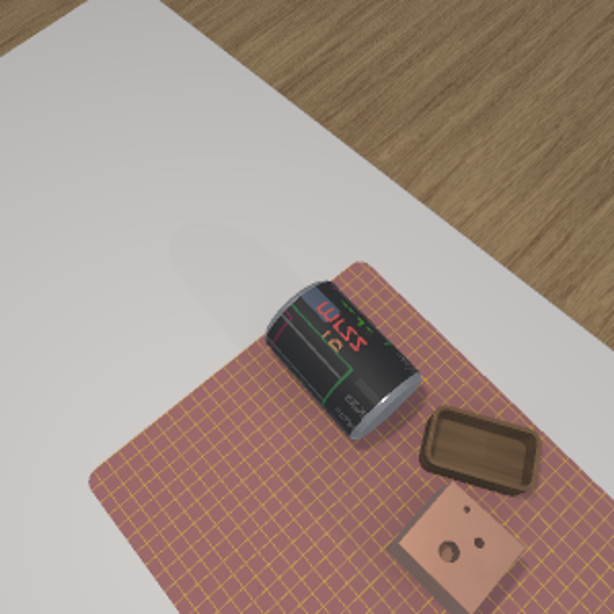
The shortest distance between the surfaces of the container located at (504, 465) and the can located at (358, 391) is 0.022 m.
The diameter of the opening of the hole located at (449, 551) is 0.014 m.
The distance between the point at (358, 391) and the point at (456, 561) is 0.130 m.
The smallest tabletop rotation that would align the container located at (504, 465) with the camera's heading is 77°.
